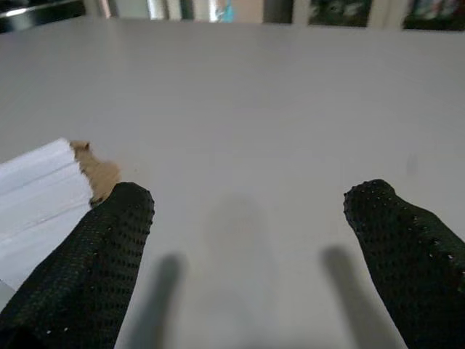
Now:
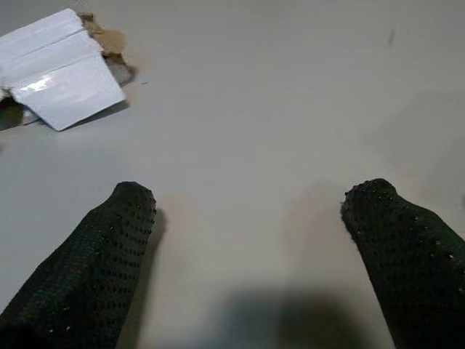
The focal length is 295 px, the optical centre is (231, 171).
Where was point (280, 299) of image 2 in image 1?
out of view
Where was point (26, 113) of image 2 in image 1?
out of view
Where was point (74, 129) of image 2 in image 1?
hidden
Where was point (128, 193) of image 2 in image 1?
on the gripper
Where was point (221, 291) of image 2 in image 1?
out of view
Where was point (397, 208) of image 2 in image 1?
on the gripper
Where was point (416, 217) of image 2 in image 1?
on the gripper
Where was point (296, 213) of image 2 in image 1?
out of view
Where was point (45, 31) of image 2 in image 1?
[36, 163]
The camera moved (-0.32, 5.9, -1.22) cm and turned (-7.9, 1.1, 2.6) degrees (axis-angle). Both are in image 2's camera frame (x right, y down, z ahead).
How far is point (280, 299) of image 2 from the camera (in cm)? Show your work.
In image 1: out of view, so can't triangulate
Estimated depth: about 8.3 cm
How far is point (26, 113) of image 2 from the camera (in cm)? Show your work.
In image 1: out of view, so can't triangulate
Estimated depth: about 15.2 cm
